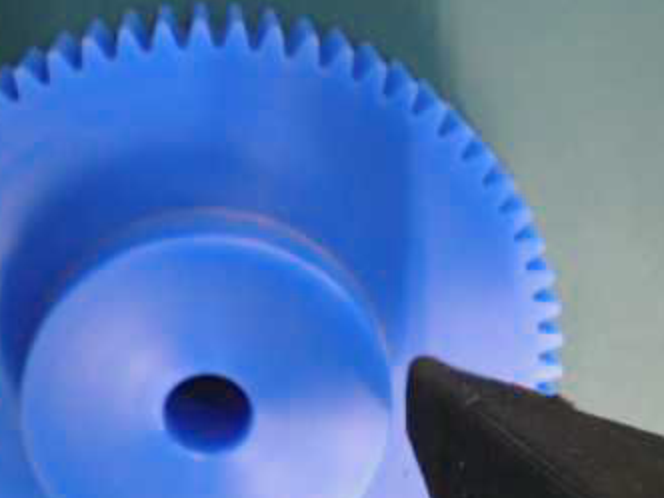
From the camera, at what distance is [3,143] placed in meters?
0.166

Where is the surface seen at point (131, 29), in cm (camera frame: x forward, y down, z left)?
(16.5, -2.9, 2.6)

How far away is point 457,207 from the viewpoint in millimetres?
174

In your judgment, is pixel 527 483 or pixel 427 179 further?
pixel 427 179

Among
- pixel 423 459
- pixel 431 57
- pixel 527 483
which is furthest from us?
pixel 431 57

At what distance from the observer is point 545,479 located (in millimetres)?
114

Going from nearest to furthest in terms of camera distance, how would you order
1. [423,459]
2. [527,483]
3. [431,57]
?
[527,483], [423,459], [431,57]

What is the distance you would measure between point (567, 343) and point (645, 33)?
4.8cm

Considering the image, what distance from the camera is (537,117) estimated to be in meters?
0.187

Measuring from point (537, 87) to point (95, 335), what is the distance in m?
0.072

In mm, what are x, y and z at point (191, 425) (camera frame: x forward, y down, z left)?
(175, 24, 19)

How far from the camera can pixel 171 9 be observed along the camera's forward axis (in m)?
0.177

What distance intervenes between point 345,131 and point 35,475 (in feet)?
0.217

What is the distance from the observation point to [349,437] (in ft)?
0.570

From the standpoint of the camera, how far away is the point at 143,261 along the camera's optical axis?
16.3 centimetres

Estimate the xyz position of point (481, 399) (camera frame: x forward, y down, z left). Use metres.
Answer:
(0.139, 0.016, -0.016)

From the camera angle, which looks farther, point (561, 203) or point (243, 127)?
point (561, 203)

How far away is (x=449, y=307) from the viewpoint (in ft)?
0.583

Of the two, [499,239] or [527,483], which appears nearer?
[527,483]

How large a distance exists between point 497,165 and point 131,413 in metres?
0.060

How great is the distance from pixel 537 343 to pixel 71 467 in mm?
67

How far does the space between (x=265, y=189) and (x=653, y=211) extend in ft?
0.200

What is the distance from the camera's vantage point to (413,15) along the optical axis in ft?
0.595
